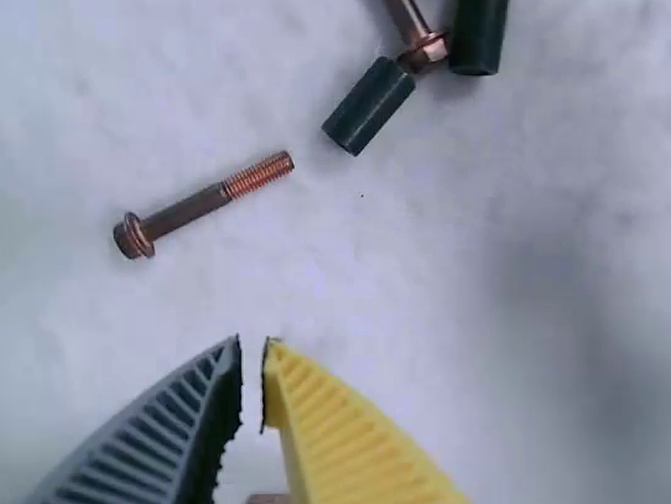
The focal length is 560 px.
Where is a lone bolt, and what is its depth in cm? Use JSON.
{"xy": [203, 204], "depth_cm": 23.9}
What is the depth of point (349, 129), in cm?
21.9
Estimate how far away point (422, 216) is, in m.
0.233
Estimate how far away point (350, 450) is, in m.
0.098
